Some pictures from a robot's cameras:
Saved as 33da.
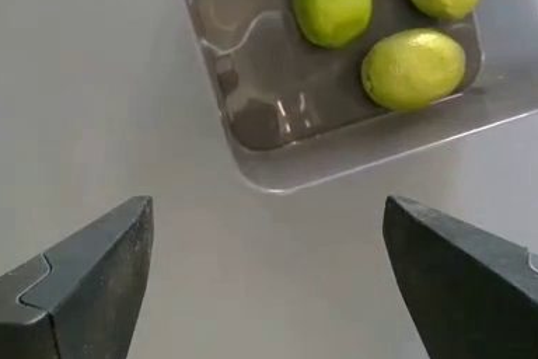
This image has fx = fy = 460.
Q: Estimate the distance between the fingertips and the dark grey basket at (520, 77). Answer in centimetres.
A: 22.7 centimeters
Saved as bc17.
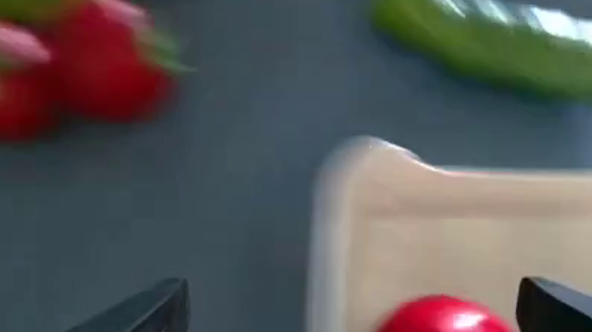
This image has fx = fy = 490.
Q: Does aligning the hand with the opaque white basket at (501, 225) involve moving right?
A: yes
